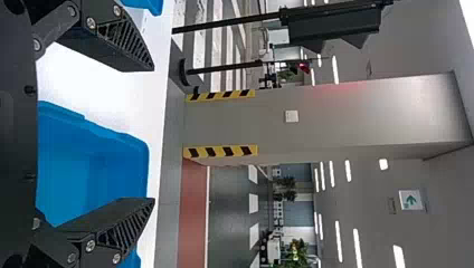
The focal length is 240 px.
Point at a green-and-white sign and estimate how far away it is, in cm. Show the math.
Position in the image: (410, 195)
Edge pixels: (411, 190), (411, 209)
Span in the image = 209 - 190 = 19 px
Actual span ~ 23.3 cm
Distance from the camera = focal length * actual span / span in the image = 240 * 23.3 / 19 = 294.3 cm
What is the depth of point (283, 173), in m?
8.899
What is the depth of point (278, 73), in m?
7.940
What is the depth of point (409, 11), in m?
3.031
